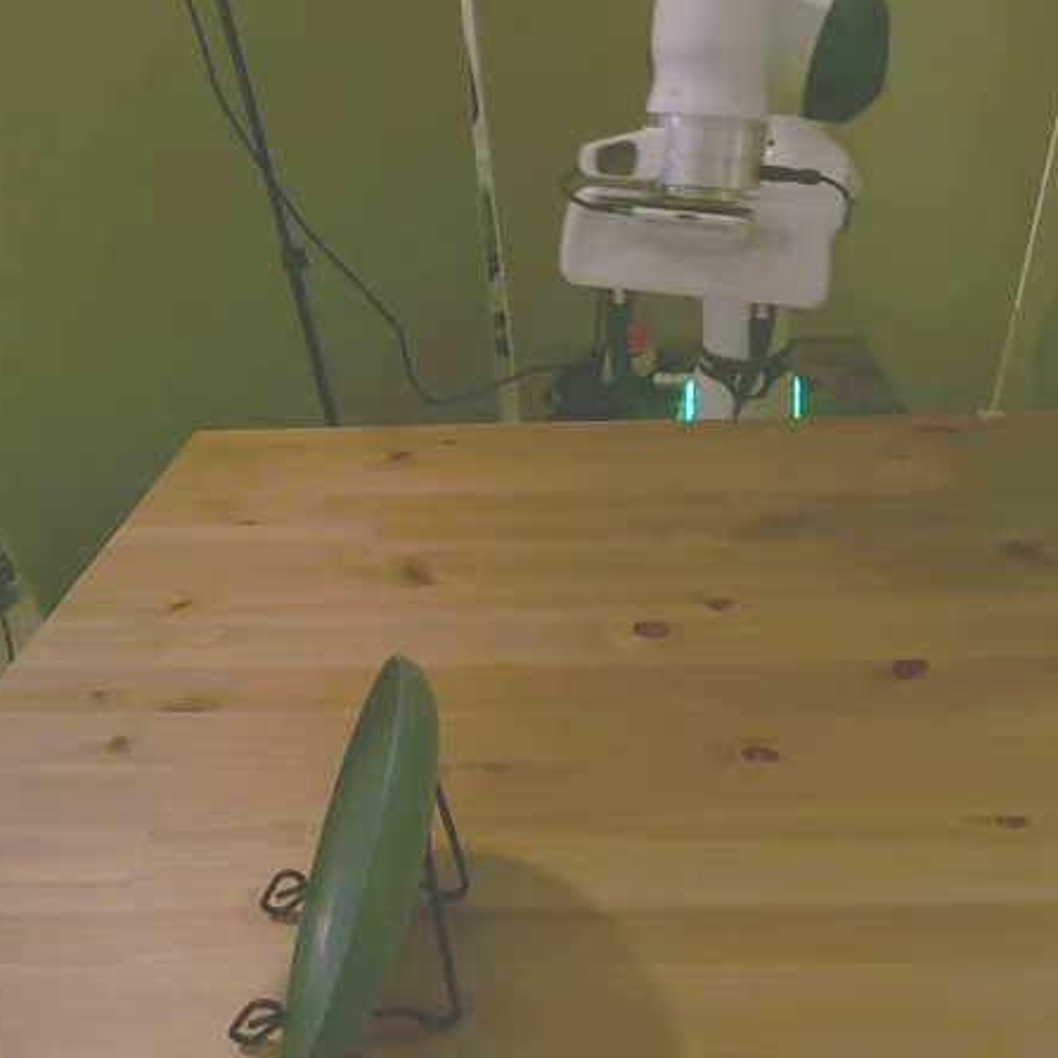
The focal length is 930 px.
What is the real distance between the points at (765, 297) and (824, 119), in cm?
15.6
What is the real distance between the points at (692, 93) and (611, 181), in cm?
8.2
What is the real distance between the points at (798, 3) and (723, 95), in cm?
11.8
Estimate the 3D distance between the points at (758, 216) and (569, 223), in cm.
13.7
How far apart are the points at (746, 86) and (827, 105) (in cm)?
10.5
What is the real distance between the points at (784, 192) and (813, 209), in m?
0.026
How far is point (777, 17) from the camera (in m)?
0.605
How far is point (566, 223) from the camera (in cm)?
67.7
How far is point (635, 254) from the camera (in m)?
0.678
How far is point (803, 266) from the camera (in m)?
0.655
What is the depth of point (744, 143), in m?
0.622
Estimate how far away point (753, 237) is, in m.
0.658
